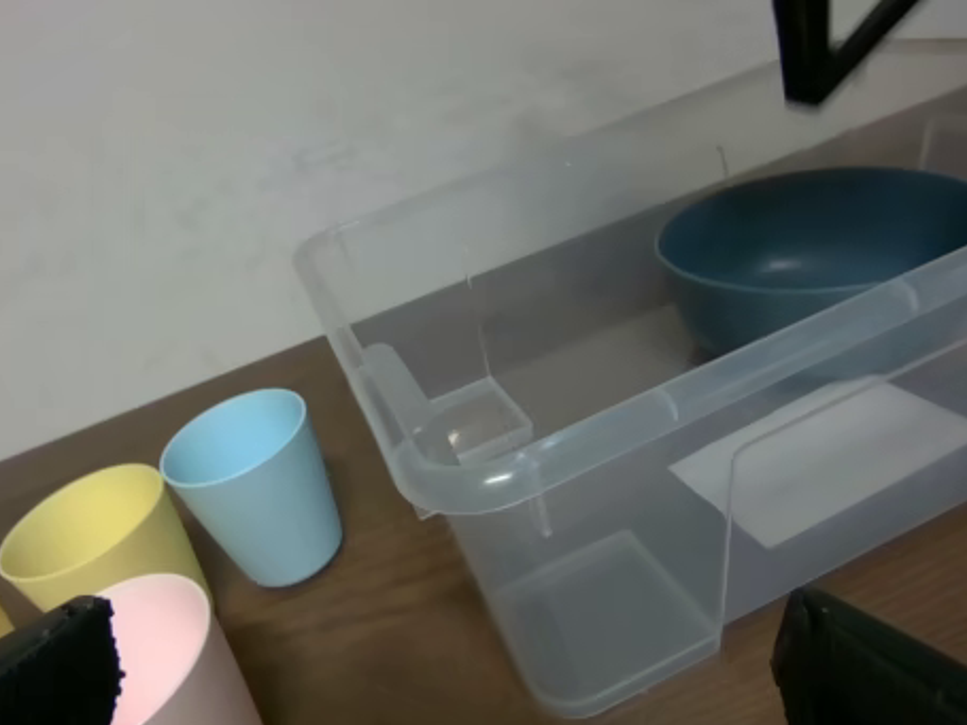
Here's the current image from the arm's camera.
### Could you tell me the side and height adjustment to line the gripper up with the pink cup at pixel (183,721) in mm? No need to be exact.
78 mm left, 119 mm down.

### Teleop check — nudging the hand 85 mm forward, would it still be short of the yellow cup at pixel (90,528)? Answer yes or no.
Yes.

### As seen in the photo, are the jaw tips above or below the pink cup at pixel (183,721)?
Above.

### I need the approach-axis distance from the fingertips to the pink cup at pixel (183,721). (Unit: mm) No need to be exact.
77 mm.

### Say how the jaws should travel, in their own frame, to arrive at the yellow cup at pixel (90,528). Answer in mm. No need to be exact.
172 mm left, 146 mm down, 208 mm forward.

